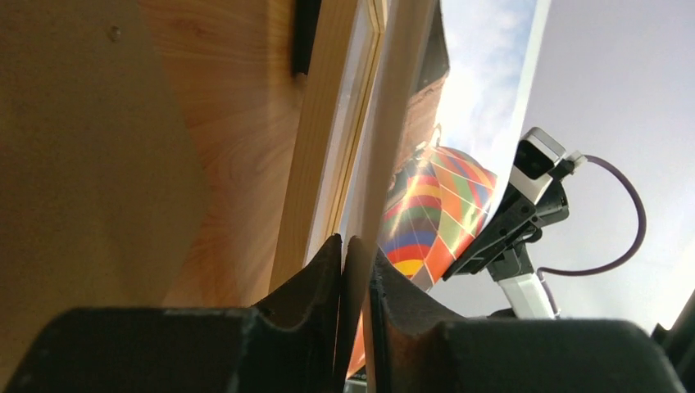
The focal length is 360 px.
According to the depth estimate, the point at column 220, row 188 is 19.7 cm from the camera.
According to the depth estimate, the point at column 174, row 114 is 14.2 cm from the camera.
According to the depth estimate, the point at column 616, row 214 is 83.0 cm from the camera.
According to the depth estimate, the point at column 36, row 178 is 8.5 cm from the camera.
